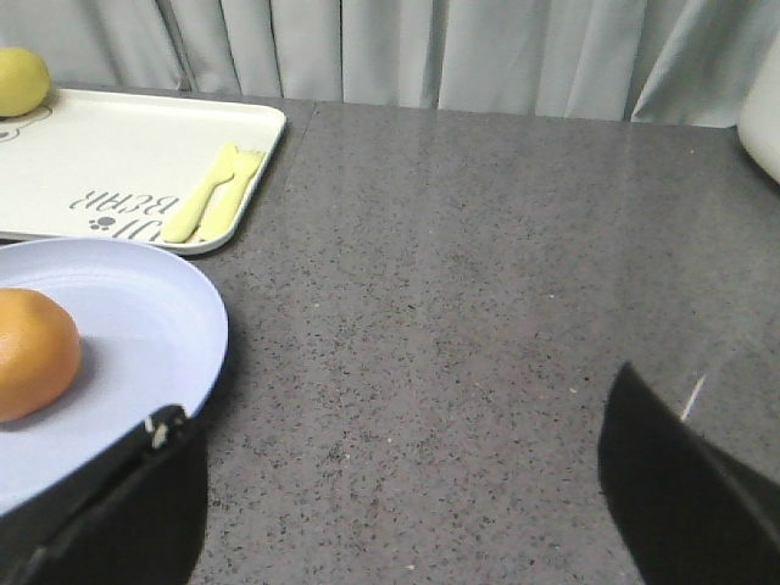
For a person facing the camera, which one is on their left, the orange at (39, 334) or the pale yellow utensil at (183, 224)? the pale yellow utensil
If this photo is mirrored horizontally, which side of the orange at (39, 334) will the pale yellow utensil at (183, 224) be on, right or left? left
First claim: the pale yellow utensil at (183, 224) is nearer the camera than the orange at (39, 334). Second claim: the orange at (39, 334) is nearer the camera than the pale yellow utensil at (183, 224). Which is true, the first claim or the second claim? the second claim
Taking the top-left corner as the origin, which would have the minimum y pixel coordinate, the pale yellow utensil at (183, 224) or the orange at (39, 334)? the pale yellow utensil
